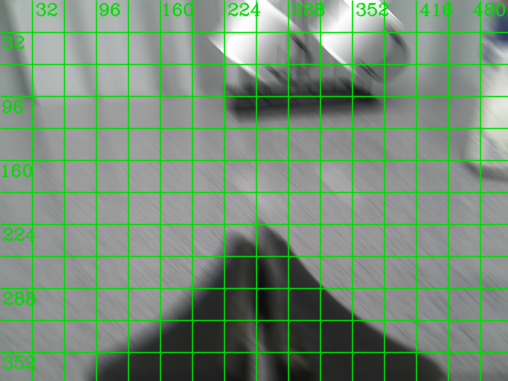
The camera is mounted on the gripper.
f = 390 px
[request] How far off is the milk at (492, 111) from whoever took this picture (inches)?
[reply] Somewhere near 13.4in.
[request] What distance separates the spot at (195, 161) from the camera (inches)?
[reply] It's about 17.2in away.
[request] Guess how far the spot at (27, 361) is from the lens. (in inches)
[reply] Somewhere near 7.6in.
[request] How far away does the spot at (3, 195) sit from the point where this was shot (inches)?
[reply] Somewhere near 14.8in.
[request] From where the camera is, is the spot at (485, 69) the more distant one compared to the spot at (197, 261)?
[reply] Yep.
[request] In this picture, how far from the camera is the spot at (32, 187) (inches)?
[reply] About 15.4in from the camera.
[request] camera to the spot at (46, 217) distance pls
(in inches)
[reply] The camera is 13.0in from the spot at (46, 217).
